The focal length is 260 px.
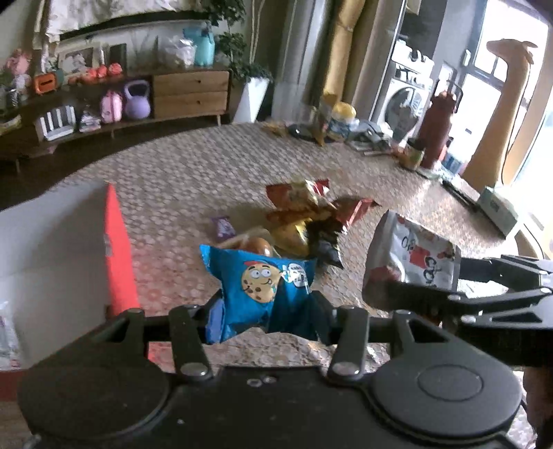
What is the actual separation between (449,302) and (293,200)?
10.97 inches

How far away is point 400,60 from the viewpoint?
143.1 centimetres

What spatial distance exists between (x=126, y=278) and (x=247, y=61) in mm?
1792

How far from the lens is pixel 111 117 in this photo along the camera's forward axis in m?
1.273

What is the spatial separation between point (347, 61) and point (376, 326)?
1.913m

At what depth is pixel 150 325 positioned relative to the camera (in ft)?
0.281

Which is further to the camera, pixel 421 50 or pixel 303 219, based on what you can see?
pixel 421 50

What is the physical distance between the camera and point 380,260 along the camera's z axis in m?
0.157

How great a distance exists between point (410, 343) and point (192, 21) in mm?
2000

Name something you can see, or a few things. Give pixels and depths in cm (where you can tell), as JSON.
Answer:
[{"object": "tissue box", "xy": [498, 207]}, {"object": "open red box", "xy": [118, 249]}, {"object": "blue cookie packet", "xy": [261, 288], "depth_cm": 14.3}]

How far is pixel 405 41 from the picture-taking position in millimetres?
1324

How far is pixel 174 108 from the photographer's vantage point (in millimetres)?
1437

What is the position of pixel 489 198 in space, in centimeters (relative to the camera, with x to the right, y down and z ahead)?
(65.1, -11.0, 55.9)

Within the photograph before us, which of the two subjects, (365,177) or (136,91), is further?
(136,91)

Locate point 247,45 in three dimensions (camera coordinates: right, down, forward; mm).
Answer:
(-167, -1343, 1454)

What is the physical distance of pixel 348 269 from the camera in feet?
1.197

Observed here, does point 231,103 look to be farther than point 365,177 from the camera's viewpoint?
Yes

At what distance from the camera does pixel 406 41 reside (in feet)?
4.376
